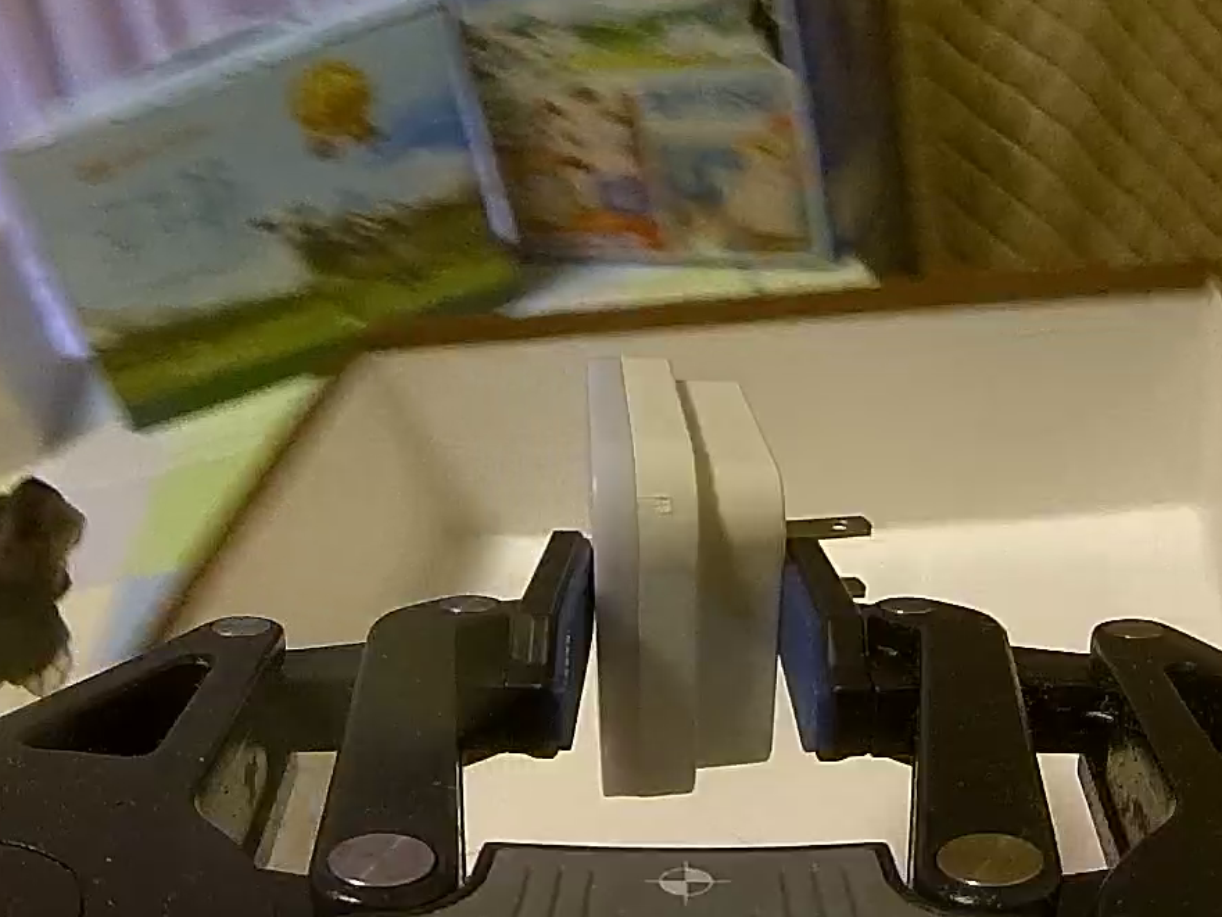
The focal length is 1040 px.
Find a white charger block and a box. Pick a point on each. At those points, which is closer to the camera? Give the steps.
White charger block: pixel (644, 507), depth ~ 12.2 cm
Box: pixel (267, 194), depth ~ 57.0 cm
Comparison: 12.2 < 57.0
Closer: white charger block
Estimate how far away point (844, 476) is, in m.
0.42
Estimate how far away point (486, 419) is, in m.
0.43
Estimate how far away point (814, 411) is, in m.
0.40
